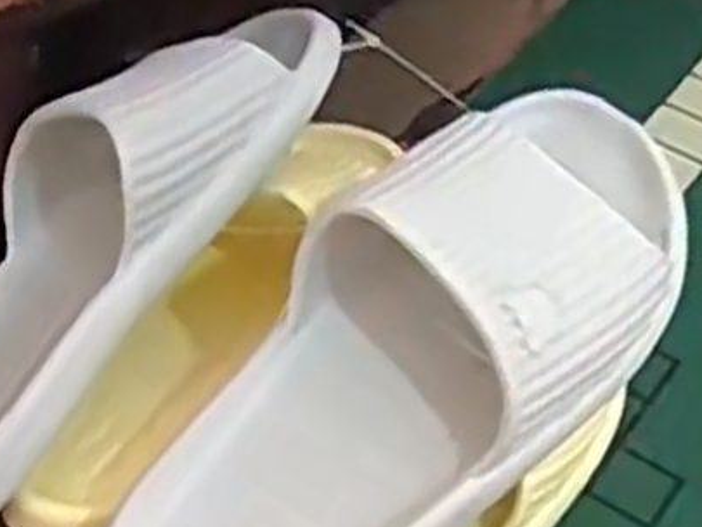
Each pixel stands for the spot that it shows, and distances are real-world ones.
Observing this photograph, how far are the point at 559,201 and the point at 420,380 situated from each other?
0.078m

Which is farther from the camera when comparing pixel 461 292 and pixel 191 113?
pixel 191 113

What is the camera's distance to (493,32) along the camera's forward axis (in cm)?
75.0

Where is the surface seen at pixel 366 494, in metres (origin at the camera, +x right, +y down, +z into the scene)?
(0.005, 0.077, 0.443)

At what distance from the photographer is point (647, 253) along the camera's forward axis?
46.7cm

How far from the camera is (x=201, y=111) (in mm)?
506

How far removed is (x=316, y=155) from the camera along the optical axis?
61.2cm

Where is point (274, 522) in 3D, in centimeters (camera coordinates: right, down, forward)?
(-2.6, 8.6, 44.0)

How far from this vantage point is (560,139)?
0.493 meters

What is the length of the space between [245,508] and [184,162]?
0.135 meters

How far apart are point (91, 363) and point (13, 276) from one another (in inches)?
3.41

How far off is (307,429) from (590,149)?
0.149 metres

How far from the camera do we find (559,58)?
2.442ft

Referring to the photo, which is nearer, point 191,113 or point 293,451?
point 293,451

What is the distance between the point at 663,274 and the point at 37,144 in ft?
0.837

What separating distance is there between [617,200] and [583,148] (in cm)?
2.3

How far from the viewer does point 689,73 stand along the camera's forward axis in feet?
2.432

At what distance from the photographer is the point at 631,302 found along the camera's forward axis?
0.461 metres

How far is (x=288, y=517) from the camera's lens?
44.0cm

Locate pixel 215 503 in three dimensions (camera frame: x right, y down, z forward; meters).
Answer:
(-0.045, 0.081, 0.441)

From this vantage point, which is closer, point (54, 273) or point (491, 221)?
point (491, 221)
